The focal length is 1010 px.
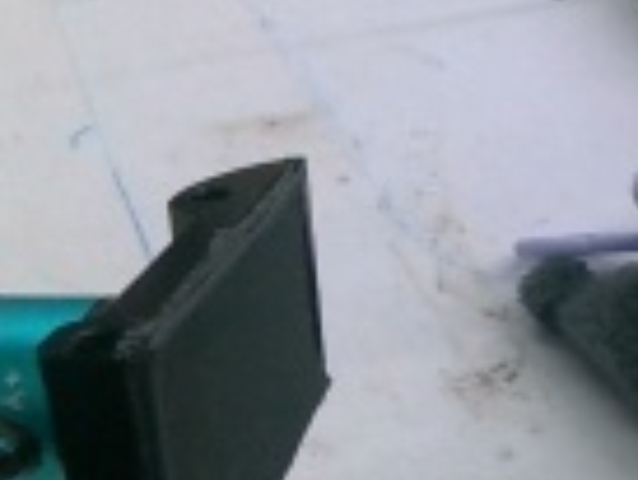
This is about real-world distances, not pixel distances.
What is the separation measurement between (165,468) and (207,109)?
205 millimetres

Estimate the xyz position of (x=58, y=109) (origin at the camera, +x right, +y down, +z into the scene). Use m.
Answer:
(-0.063, -0.033, 0.279)

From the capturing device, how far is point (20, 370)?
0.282 feet

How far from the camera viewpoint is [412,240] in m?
0.23

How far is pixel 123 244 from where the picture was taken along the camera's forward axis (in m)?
0.24

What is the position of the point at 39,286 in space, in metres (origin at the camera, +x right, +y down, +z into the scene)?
(-0.056, 0.009, 0.231)

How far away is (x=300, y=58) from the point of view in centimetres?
29.3

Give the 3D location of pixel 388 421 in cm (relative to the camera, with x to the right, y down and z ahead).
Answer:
(1.4, 3.5, 19.7)

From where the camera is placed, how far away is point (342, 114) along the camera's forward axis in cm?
27.2

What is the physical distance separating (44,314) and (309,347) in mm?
28

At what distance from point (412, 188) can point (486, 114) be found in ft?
0.12

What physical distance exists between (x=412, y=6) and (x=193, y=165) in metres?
0.10

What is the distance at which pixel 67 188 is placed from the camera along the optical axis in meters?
0.26

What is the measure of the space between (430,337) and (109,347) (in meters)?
0.14

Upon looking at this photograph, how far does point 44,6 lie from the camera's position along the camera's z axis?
318 millimetres

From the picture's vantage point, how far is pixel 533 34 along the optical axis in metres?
0.30

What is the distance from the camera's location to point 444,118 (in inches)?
10.55
